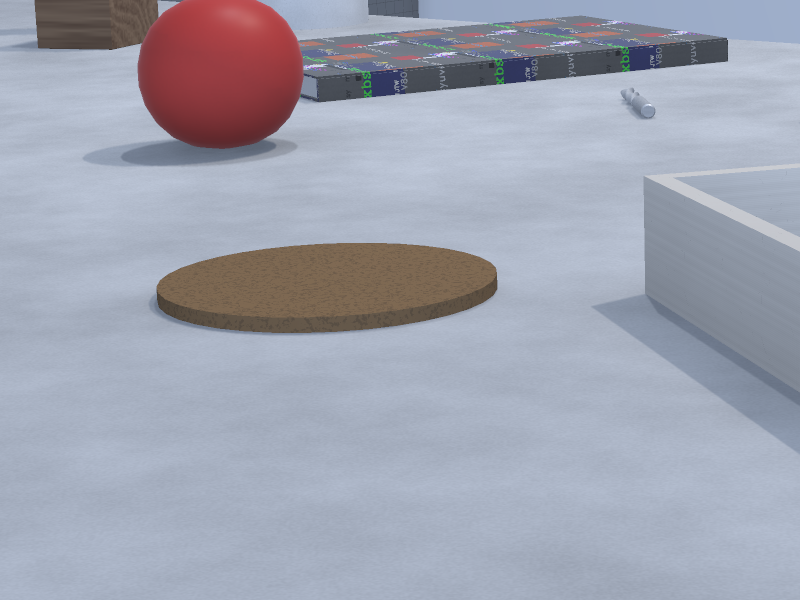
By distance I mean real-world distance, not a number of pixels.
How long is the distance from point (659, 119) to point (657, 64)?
0.160 m

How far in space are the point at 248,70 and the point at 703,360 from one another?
34.4 cm

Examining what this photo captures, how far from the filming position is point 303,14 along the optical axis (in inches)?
49.63

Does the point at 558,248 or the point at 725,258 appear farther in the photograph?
the point at 558,248

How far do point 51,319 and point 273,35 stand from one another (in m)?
0.271

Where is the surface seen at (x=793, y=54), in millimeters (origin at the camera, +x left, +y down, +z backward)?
(-190, -118, -1059)

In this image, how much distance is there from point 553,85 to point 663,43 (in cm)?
7.4

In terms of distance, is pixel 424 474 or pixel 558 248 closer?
pixel 424 474

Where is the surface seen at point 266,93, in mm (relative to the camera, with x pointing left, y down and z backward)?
(50, -77, -819)

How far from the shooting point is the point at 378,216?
0.697 m

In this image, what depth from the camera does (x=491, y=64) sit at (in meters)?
0.992

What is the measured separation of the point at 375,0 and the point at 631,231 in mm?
5121

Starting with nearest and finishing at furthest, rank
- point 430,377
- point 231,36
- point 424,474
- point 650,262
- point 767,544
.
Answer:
point 767,544, point 424,474, point 430,377, point 650,262, point 231,36

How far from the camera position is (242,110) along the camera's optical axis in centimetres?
81.7

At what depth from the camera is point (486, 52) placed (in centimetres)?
102.2

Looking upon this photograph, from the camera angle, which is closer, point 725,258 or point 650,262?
point 725,258

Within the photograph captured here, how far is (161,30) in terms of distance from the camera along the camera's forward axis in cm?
82.2

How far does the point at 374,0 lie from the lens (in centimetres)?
571.7

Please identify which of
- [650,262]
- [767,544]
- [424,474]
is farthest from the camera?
[650,262]

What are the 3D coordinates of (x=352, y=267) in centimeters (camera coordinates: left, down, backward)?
(1.3, -0.9, -60.4)

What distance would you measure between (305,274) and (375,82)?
0.383m

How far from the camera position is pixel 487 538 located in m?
0.393

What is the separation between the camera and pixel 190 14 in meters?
0.819
